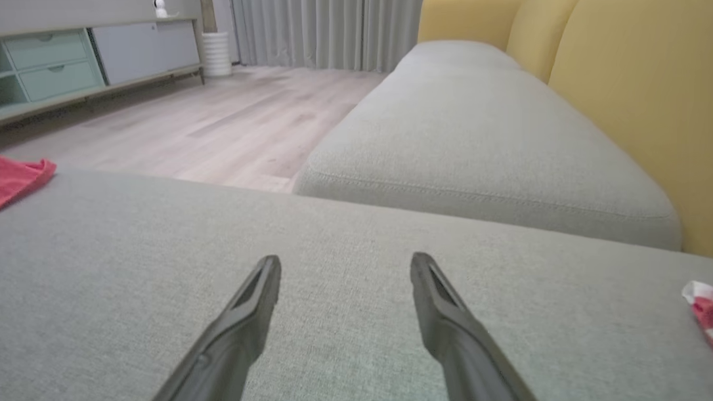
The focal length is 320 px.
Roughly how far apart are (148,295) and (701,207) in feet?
2.111

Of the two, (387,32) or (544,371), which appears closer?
(544,371)

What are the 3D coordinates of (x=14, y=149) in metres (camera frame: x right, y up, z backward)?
(-1.690, 0.263, -1.494)

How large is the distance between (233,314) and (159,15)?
3.160m

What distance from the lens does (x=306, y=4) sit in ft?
11.285

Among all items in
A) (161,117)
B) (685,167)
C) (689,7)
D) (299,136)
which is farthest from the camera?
(161,117)

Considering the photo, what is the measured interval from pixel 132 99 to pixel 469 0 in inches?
97.43

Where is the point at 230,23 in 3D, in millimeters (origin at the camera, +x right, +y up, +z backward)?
(-1381, 1937, -3677)

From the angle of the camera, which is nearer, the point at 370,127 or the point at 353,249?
the point at 353,249

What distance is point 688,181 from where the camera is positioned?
1.530ft

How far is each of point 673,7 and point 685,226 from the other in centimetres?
42.6

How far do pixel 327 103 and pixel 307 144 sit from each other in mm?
813

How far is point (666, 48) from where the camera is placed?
0.594 meters

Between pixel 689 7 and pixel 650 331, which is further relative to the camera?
pixel 689 7

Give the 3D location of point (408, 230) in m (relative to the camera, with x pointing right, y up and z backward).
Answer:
(0.046, -0.027, -0.285)

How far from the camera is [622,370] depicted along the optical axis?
0.164 metres

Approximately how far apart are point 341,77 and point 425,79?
2.391 metres

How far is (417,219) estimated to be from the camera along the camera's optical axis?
31.4 cm

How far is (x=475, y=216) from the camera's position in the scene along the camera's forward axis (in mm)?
444

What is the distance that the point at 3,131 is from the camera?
173.0 cm

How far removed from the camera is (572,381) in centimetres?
15.6

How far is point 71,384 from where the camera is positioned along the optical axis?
0.462ft

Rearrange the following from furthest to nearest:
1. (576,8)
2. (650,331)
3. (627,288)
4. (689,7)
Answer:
(576,8), (689,7), (627,288), (650,331)
